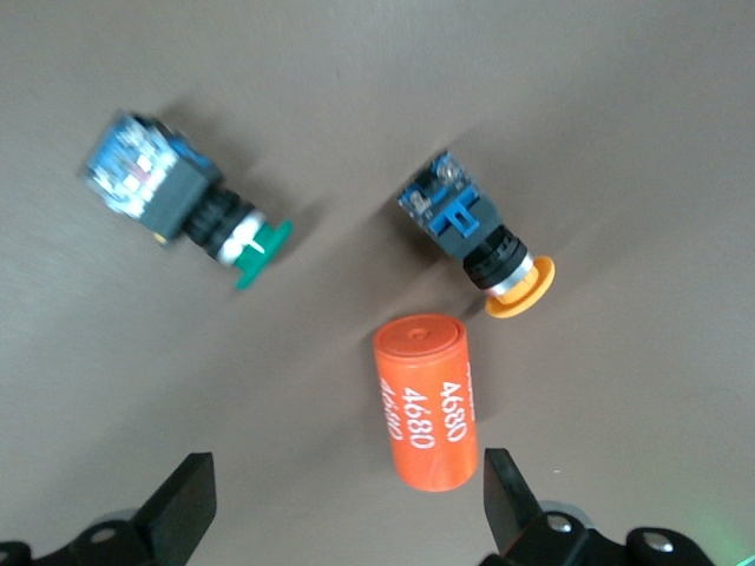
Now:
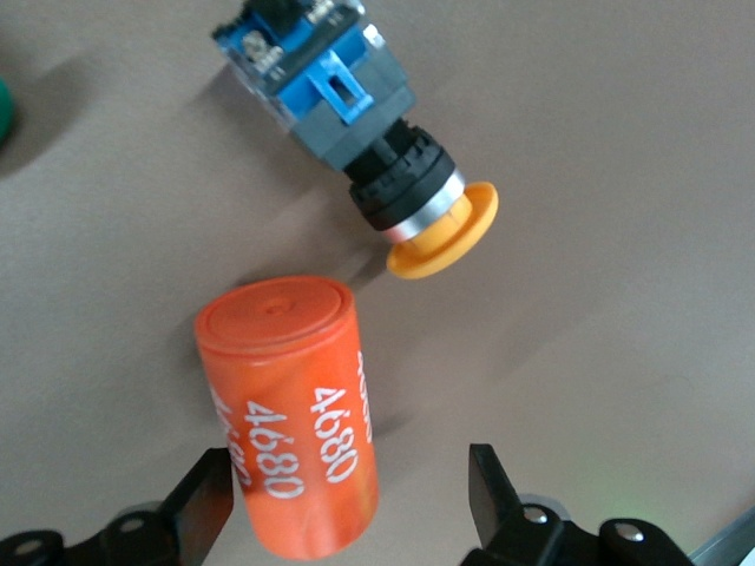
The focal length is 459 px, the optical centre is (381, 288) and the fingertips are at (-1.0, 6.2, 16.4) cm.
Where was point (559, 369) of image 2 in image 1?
[614, 379]
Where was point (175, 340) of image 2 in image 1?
[357, 349]
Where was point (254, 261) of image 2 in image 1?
[403, 303]
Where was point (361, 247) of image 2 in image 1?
[467, 294]
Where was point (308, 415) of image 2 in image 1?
[438, 398]
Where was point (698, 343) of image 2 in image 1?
[740, 362]
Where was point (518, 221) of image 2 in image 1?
[573, 275]
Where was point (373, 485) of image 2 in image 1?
[474, 447]
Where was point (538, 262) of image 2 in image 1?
[591, 302]
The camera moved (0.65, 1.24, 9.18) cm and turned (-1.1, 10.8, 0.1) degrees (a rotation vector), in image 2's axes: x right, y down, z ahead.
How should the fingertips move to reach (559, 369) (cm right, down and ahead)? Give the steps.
In image 1: (614, 379)
Lens distortion: small
Without the rotation = (614, 379) rotated by (1.1, -10.8, -0.1) degrees = (513, 363)
Disparity in x = 513 − 559 = -46 px
Pixels from centre = 513 − 381 = 132 px
Depth = (focal length × move right − pixels from centre × move ahead) / disparity = (459 × 0.65 − 132 × 9.18) / (-46) = (298.35 − 1211.76) / (-46) = -913.41 / (-46) = 19.9 cm
Right of the camera = (x − centre x) × depth / focal length = (559 − 381) × 19.9 / 459 = 7.7 cm
Down from the camera = (y − centre y) × depth / focal length = (369 − 288) × 19.9 / 459 = 3.5 cm
Offset = (right, down, depth) − fingertips = (7.7, 3.5, 19.9) − (-1.0, 6.2, 16.4) = (8.7, -2.7, 3.5) cm
Would the fingertips close on that exact spot? no
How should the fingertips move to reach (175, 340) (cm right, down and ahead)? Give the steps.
In image 1: (357, 349)
Lens distortion: small
Without the rotation = (357, 349) rotated by (1.1, -10.8, -0.1) degrees = (269, 342)
Disparity in x = 269 − 175 = 94 px
Pixels from centre = 269 − 381 = -112 px
Depth = (focal length × move right − pixels from centre × move ahead) / disparity = (459 × 0.65 − (-112) × 9.18) / 94 = (298.35 − (-1028.16)) / 94 = 1326.51 / 94 = 14.1 cm
Right of the camera = (x − centre x) × depth / focal length = (175 − 381) × 14.1 / 459 = -6.3 cm
Down from the camera = (y − centre y) × depth / focal length = (340 − 288) × 14.1 / 459 = 1.6 cm
Offset = (right, down, depth) − fingertips = (-6.3, 1.6, 14.1) − (-1.0, 6.2, 16.4) = (-5.3, -4.6, -2.3) cm
Would the fingertips close on that exact spot? no
